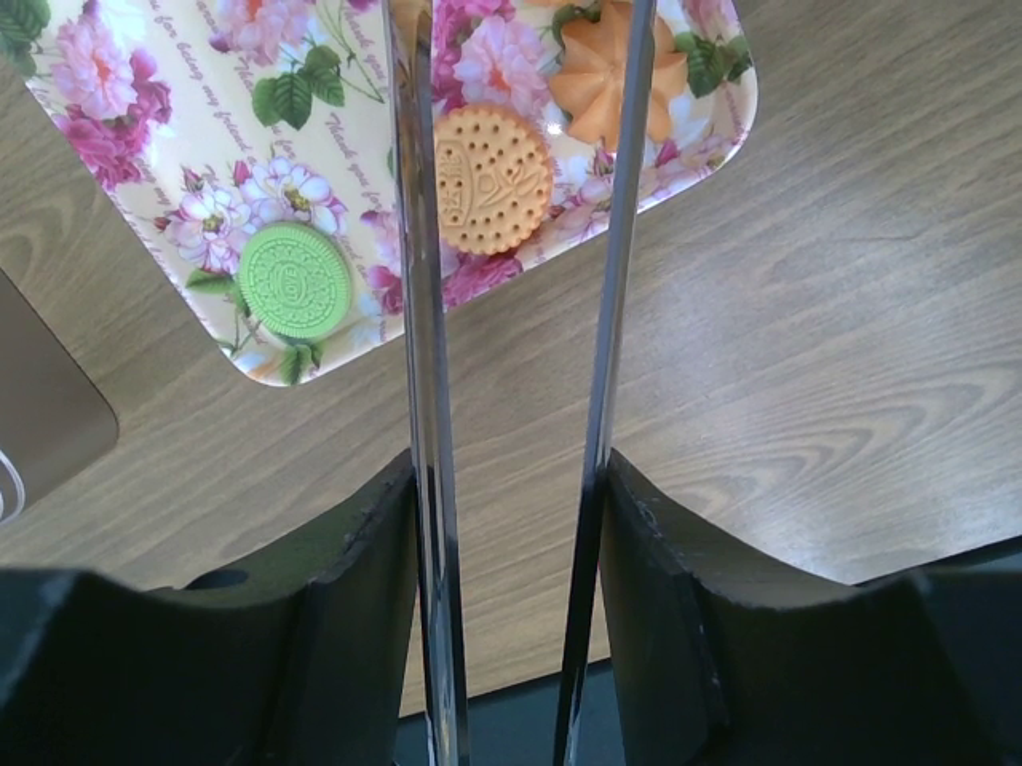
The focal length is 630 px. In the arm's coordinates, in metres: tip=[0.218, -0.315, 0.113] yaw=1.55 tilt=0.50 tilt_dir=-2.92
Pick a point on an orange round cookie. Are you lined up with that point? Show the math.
Orange round cookie: pixel (495, 168)
Spot straight below the gripper: (546, 334)
Error right in the picture ≈ -0.015 m
Error up in the picture ≈ 0.062 m
Picture right, in the arm's axes = (cos(yaw), sin(yaw)) = (cos(1.55), sin(1.55)) = (0.021, 1.000)
Picture up, in the arm's axes = (-sin(yaw), cos(yaw)) = (-1.000, 0.021)
Move = error right * picture right + error up * picture up = -0.015 * (0.021, 1.000) + 0.062 * (-1.000, 0.021) = (-0.062, -0.014) m
Goal = tip + move = (0.218, -0.315) + (-0.062, -0.014) = (0.156, -0.329) m
Length of the move = sqrt((-0.062)^2 + (-0.014)^2) = 0.064 m
Lined up (within 0.02 m)? 0.064 >= 0.02, so no
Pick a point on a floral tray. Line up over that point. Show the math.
Floral tray: pixel (225, 118)
Spot straight below the gripper: (546, 334)
Error right in the picture ≈ -0.114 m
Error up in the picture ≈ 0.079 m
Picture right, in the arm's axes = (cos(yaw), sin(yaw)) = (cos(1.55), sin(1.55)) = (0.021, 1.000)
Picture up, in the arm's axes = (-sin(yaw), cos(yaw)) = (-1.000, 0.021)
Move = error right * picture right + error up * picture up = -0.114 * (0.021, 1.000) + 0.079 * (-1.000, 0.021) = (-0.081, -0.112) m
Goal = tip + move = (0.218, -0.315) + (-0.081, -0.112) = (0.137, -0.427) m
Length of the move = sqrt((-0.081)^2 + (-0.112)^2) = 0.138 m
Lined up already (within 0.02 m)? 0.138 >= 0.02, so no
